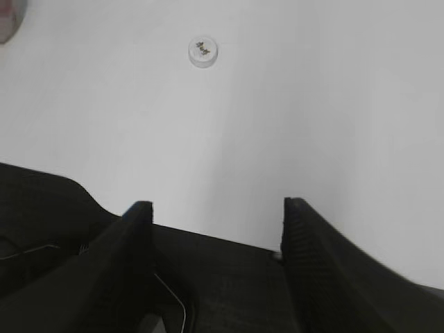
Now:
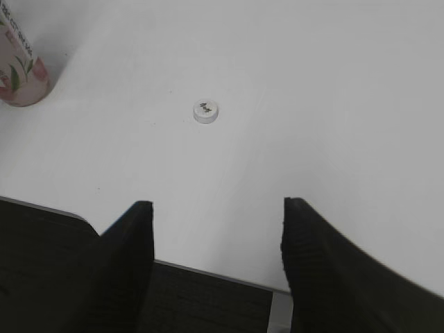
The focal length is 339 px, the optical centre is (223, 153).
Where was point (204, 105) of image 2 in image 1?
[201, 45]
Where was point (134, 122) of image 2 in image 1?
[121, 67]
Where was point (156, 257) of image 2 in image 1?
[156, 222]
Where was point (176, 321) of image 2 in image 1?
hidden
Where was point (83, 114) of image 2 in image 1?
[60, 56]
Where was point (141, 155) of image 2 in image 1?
[132, 109]
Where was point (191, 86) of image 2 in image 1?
[184, 17]
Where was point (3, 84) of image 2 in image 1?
out of view
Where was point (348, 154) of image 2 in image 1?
[365, 104]
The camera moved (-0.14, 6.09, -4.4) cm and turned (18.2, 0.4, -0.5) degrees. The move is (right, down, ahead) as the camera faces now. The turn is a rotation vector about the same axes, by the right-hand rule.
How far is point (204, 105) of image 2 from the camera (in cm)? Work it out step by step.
Same point in image 1: (201, 45)
Lens distortion: small
With the camera's turn undone = (201, 45) rotated by (-18.2, -0.4, 0.5) degrees = (200, 156)
Parallax in y = 156 - 105 = 51 px
Pixels from centre = 156 - 153 = 3 px
Depth = (focal length * move down - pixels from centre * move ahead) / parallax = (339 * 6.09 - 3 * (-4.4)) / 51 = (2064.51 - (-13.2)) / 51 = 2077.71 / 51 = 40.7 cm
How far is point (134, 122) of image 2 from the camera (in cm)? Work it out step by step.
Same point in image 1: (121, 67)
Lens distortion: small
With the camera's turn undone = (121, 67) rotated by (-18.2, -0.4, 0.5) degrees = (122, 176)
Parallax in y = 176 - 122 = 54 px
Pixels from centre = 176 - 153 = 23 px
Depth = (focal length * move down - pixels from centre * move ahead) / parallax = (339 * 6.09 - 23 * (-4.4)) / 54 = (2064.51 - (-101.2)) / 54 = 2165.71 / 54 = 40.1 cm
